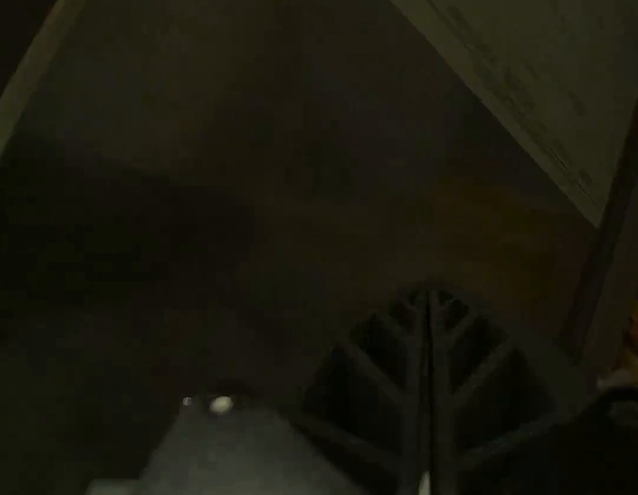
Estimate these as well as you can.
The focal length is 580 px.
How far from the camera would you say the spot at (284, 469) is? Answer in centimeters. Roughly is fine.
About 7 centimeters from the camera.
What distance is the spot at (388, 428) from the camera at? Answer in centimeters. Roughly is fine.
Depth: 9 centimeters.
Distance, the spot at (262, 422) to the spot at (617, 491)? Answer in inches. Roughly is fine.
I'd say 2 inches.
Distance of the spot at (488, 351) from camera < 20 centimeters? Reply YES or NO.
YES
